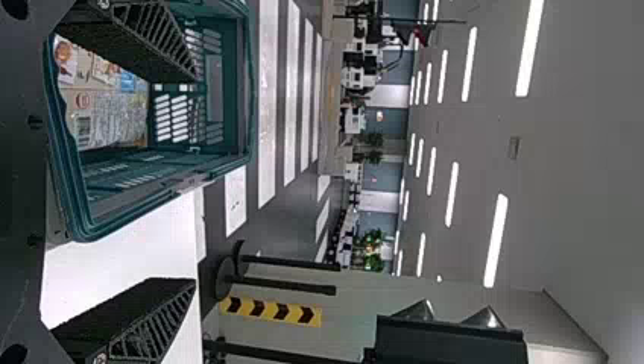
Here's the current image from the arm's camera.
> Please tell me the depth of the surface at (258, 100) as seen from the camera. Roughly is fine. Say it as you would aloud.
Ten feet
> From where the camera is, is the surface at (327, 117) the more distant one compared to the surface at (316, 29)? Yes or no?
Yes
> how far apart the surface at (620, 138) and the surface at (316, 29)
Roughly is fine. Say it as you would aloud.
Fourteen feet
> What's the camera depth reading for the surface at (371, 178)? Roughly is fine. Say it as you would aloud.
Thirty-nine feet
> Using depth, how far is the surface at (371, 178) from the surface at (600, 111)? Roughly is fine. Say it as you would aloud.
Thirty-one feet
